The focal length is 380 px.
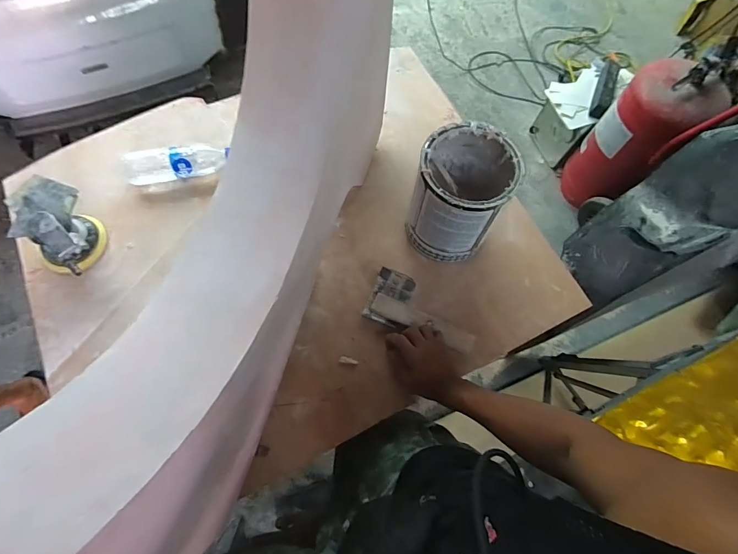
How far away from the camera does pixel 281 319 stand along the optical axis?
1.664 feet

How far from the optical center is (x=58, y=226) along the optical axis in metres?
0.65

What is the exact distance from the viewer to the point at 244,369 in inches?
16.89

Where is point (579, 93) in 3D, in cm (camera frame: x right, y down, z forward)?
(88.3, -76.9, 158.8)

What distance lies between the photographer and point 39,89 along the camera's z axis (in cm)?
125.0

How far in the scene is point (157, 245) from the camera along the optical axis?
77.1cm

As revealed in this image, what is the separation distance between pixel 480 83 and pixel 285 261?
180.4 cm

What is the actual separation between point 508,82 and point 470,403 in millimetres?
1788

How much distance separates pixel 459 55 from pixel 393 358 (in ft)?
6.07

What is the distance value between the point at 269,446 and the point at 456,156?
601mm

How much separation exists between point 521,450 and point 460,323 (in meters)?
0.27

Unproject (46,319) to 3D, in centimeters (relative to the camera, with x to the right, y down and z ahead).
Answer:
(-58.1, 7.7, 68.8)

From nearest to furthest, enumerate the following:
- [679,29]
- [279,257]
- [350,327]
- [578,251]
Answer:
1. [279,257]
2. [350,327]
3. [578,251]
4. [679,29]

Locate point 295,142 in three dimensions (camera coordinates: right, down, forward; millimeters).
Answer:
(-97, -178, 504)

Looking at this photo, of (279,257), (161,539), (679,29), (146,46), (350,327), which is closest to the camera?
(161,539)

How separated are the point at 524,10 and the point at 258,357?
2526 millimetres

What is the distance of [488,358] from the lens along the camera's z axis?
2.235 feet

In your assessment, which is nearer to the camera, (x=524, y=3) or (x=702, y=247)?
(x=702, y=247)

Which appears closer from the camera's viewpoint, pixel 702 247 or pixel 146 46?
pixel 702 247

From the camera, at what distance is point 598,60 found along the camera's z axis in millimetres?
1898

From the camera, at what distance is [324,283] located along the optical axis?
0.73m

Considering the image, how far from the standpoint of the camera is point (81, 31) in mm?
1181

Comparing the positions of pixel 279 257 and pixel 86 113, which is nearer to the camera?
pixel 279 257
